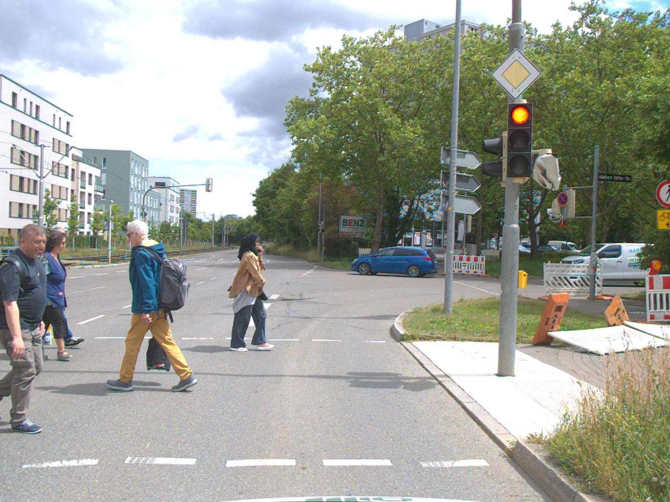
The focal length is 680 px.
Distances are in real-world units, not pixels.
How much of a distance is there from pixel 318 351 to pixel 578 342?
157 inches

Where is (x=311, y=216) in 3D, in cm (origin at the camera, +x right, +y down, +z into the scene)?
(-207, -297, 6004)

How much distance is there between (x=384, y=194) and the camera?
54.7 meters

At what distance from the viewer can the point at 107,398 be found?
266 inches

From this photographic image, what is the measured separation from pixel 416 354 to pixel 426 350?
325mm

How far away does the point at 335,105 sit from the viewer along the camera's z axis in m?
45.9

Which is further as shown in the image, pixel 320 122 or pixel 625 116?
pixel 320 122

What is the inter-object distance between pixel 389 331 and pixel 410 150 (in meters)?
28.1

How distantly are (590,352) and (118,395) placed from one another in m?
6.85

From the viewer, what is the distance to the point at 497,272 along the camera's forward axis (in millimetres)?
37147

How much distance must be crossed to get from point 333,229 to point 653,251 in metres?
37.0

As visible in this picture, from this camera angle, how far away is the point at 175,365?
734 centimetres

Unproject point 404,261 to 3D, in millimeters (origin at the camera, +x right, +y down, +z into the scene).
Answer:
(3514, 494, 34133)

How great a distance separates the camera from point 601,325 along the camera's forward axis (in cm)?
1306

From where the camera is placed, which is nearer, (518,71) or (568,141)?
(518,71)

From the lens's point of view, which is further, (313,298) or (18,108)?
(18,108)

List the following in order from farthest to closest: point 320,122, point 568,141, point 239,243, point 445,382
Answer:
point 320,122
point 568,141
point 239,243
point 445,382

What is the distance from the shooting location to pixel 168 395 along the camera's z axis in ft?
22.8

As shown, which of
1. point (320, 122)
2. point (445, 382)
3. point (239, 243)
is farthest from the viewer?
point (320, 122)

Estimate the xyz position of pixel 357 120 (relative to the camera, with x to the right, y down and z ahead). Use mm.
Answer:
(1421, -7754, 42062)

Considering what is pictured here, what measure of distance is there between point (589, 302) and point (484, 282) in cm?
1144

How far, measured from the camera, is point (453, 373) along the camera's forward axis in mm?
8162

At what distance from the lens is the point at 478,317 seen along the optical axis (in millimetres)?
13098
